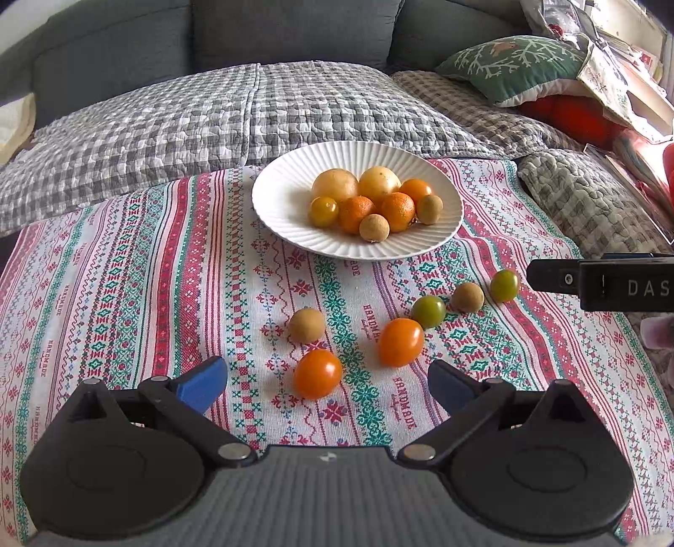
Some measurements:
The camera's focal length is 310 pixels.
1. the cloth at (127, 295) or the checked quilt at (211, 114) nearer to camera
Depth-wise, of the cloth at (127, 295) and the checked quilt at (211, 114), the nearer is the cloth.
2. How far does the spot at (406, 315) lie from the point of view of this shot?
In this image, the depth of the spot at (406, 315) is roughly 25.6cm.
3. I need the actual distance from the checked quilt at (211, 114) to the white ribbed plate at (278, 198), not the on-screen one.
Straight-line distance, the checked quilt at (211, 114) to the white ribbed plate at (278, 198): 20.7cm.
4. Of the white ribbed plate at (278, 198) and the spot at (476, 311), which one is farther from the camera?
Measured from the camera, the farther of the spot at (476, 311) and the white ribbed plate at (278, 198) is the white ribbed plate at (278, 198).
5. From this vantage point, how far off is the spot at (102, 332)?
In this image, the depth of the spot at (102, 332) is roughly 23.0cm.
